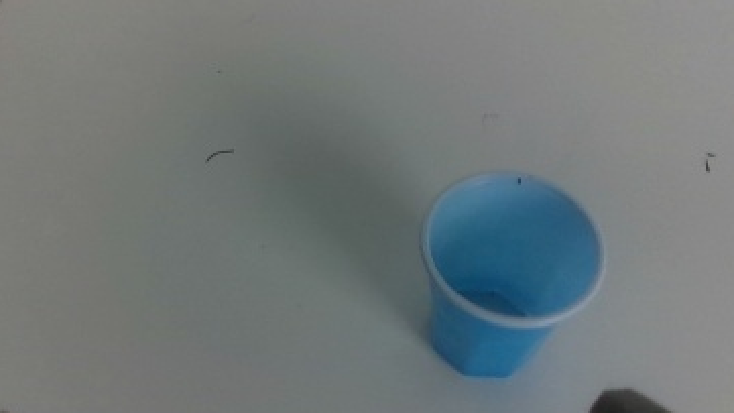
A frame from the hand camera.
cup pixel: [509, 273]
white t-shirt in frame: false
